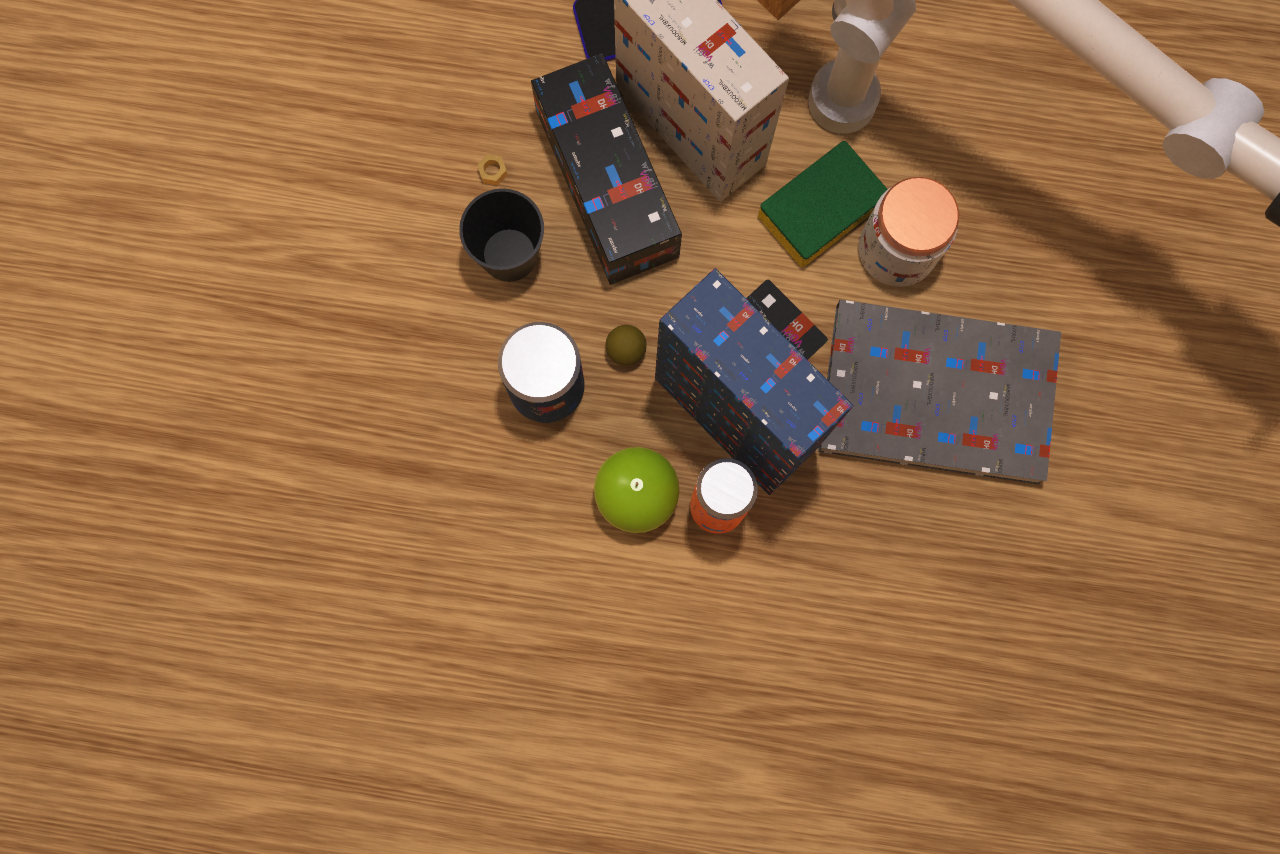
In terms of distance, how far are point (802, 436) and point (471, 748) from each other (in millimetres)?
445

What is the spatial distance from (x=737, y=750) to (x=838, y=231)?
50.4cm

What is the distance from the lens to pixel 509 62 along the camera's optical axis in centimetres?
136.4

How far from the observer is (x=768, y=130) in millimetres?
1242

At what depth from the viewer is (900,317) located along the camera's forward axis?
4.246 ft

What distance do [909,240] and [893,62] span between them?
24.9 cm

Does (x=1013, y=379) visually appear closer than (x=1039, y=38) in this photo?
Yes

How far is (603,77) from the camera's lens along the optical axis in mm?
1283

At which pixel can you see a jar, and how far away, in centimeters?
(909, 231), 122.2 centimeters

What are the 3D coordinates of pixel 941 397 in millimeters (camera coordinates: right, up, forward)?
(288, 28, 1281)

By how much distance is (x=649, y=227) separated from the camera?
49.46 inches

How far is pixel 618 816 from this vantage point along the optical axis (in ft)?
4.049

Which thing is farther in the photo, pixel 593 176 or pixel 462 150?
pixel 462 150

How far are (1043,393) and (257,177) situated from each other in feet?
2.628

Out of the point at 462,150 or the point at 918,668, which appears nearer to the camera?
the point at 918,668

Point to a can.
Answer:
[723,495]

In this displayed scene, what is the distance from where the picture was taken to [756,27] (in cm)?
137.2

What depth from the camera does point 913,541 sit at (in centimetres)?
128.0

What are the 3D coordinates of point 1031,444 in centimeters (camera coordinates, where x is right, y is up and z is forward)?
(37.2, -1.7, 127.3)
